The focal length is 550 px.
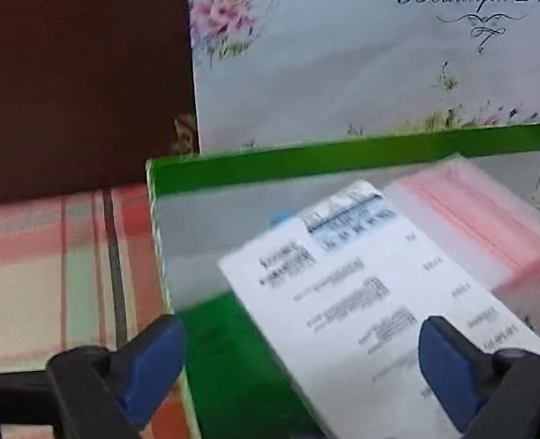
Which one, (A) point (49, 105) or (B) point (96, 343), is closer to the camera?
(B) point (96, 343)

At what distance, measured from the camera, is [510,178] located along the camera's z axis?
348 mm

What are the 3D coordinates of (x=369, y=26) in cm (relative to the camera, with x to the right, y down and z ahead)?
(7.1, -13.9, 37.4)

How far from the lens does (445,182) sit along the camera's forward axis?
0.933 feet

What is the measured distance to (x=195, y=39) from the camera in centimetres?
33.7

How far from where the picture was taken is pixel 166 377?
12.3 cm

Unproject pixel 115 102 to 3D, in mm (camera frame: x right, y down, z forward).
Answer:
(-104, -77, 350)

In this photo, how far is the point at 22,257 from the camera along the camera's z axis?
321mm

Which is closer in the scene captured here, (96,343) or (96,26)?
(96,343)

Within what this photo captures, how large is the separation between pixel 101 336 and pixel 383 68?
10.97 inches

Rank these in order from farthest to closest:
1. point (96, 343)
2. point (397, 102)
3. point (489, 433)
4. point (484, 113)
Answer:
point (484, 113) → point (397, 102) → point (96, 343) → point (489, 433)

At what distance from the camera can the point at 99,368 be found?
10.5 cm

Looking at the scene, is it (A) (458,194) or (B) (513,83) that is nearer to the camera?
(A) (458,194)

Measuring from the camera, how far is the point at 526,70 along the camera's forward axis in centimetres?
44.7

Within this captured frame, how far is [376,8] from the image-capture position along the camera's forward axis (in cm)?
36.7

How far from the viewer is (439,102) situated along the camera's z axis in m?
0.44

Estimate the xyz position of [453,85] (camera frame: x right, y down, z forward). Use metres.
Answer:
(0.154, -0.112, 0.431)

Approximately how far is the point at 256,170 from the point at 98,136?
133mm

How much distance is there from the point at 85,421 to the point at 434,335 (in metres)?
0.09

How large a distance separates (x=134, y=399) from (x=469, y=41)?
15.82 inches

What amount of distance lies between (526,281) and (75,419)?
21.5cm

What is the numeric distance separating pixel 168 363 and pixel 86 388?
0.133 feet

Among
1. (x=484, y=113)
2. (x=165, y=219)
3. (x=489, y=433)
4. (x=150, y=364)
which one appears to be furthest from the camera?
(x=484, y=113)
